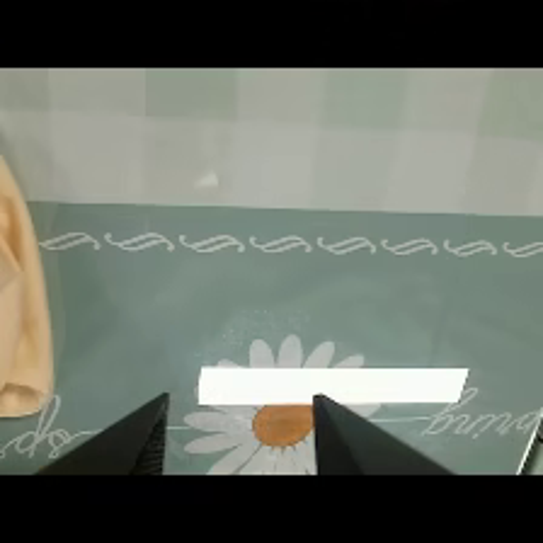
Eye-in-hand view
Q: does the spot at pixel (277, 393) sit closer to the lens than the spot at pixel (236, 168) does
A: No.
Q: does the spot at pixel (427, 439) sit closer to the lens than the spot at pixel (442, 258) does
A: No.
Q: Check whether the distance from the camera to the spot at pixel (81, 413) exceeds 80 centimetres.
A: No.
